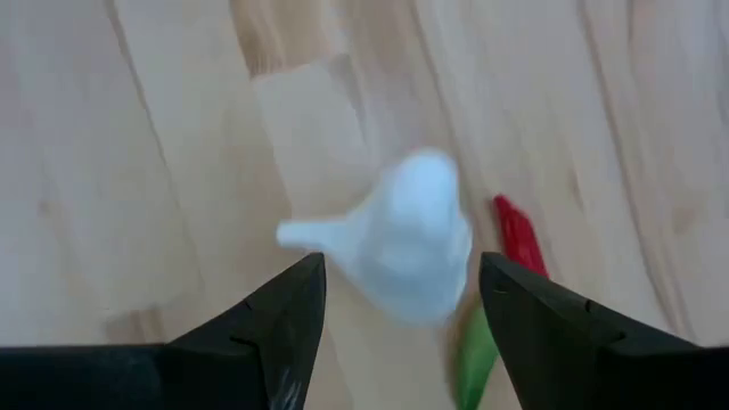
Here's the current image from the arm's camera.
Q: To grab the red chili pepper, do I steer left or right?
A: right
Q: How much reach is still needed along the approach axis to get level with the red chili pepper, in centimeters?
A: 5.0
